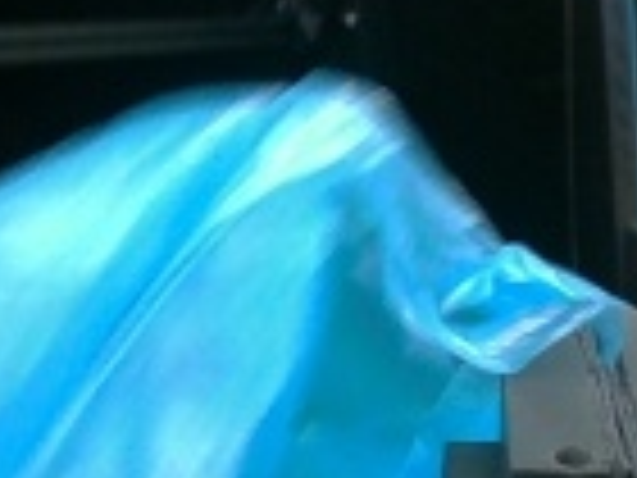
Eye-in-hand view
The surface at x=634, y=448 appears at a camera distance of 0.08 m.
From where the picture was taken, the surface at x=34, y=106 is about 1.22 m away.
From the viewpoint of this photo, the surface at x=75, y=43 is 1.23 m away.
